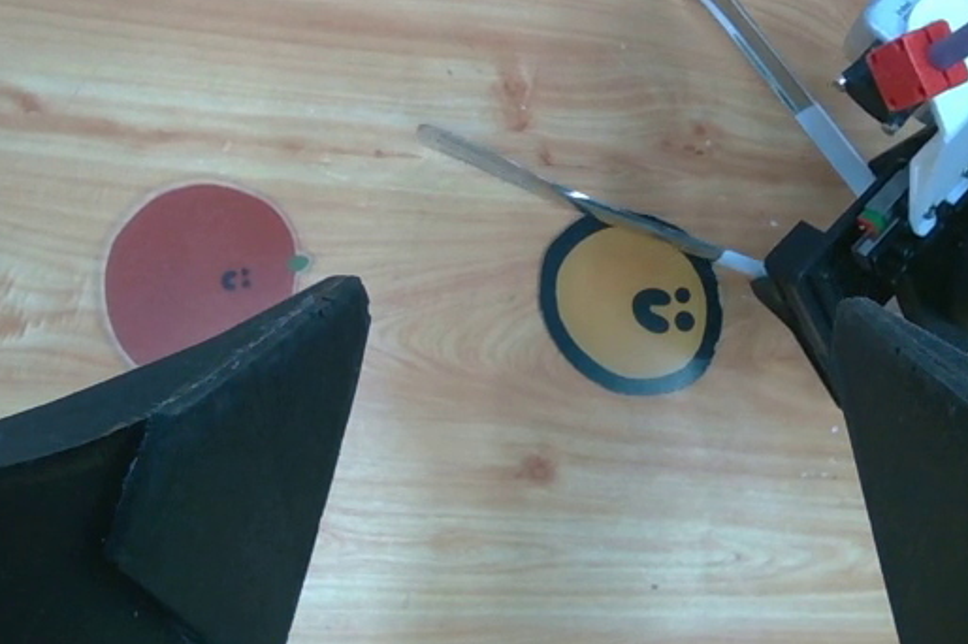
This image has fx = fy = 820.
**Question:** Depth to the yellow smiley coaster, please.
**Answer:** 38.1 centimeters.

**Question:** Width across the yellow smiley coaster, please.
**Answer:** 8.7 centimeters.

